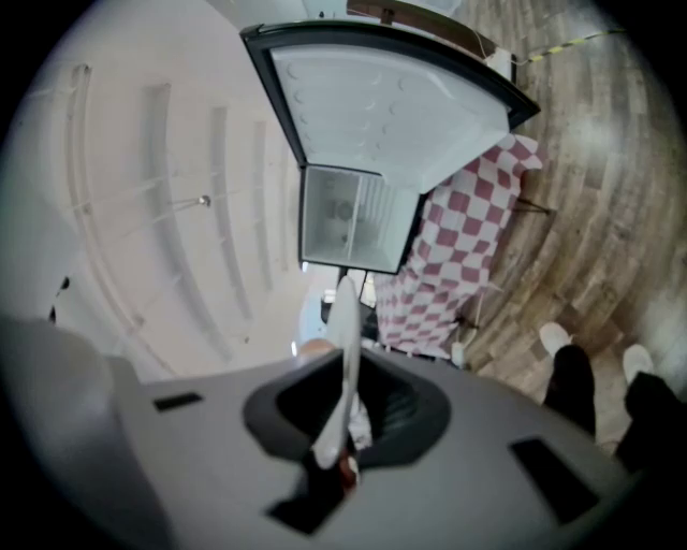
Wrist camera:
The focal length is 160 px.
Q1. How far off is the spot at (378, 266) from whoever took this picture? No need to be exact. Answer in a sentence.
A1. I'd say 704 mm.

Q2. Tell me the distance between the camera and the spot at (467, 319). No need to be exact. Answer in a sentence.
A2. The spot at (467, 319) sits about 1018 mm away.

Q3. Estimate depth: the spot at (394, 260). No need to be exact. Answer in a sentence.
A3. Its depth is about 704 mm.

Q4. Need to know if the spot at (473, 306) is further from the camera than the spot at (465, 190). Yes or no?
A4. yes

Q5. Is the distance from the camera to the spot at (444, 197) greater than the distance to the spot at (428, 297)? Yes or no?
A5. no

